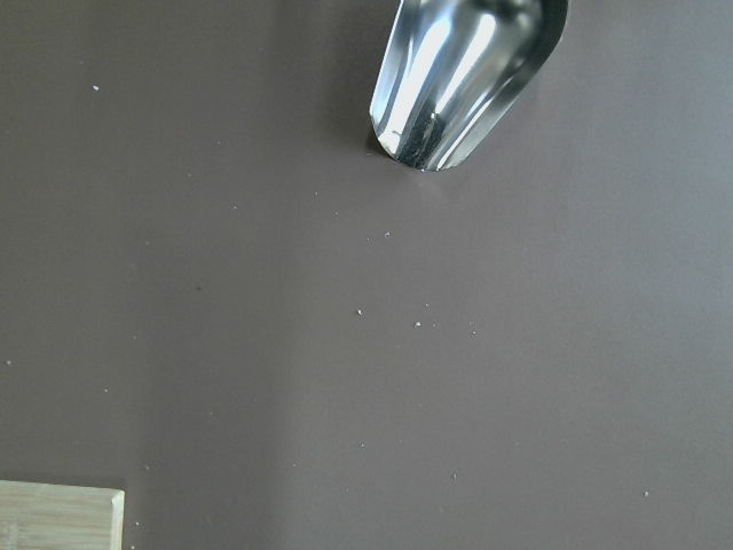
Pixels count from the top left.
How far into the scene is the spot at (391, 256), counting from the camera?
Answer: 35.1 centimeters
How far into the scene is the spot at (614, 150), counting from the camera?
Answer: 35.6 centimeters
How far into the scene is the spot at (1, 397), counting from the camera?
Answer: 34.1 centimeters
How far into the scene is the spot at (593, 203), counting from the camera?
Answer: 35.5 centimeters
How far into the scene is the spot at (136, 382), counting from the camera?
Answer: 34.4 centimeters
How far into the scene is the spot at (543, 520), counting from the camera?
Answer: 35.2 centimeters
